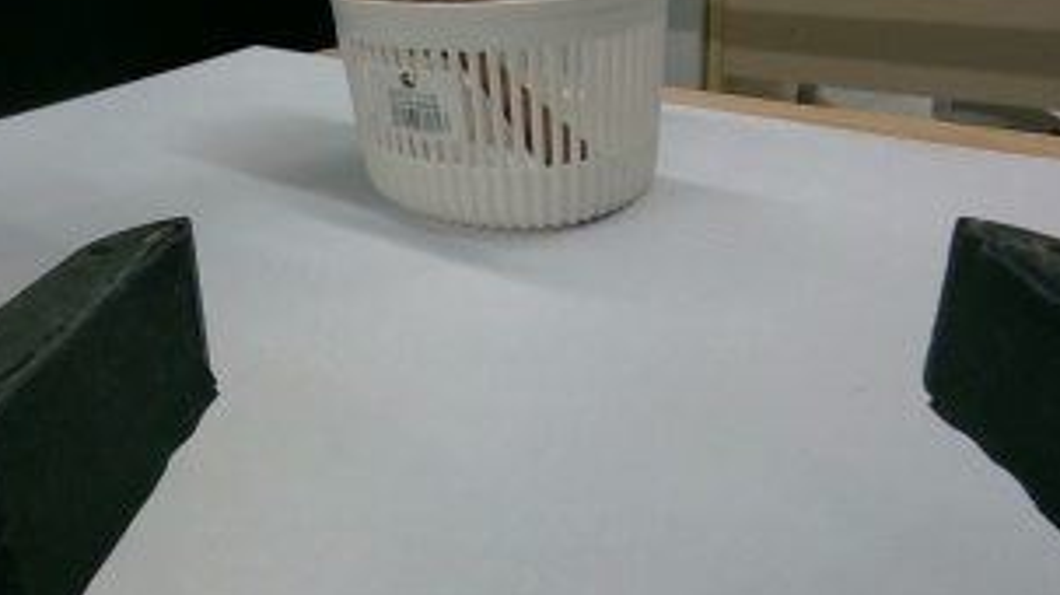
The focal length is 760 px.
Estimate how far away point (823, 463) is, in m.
0.203
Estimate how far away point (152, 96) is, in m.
0.593
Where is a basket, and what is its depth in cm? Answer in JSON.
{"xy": [505, 85], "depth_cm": 30.5}
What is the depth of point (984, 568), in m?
0.171
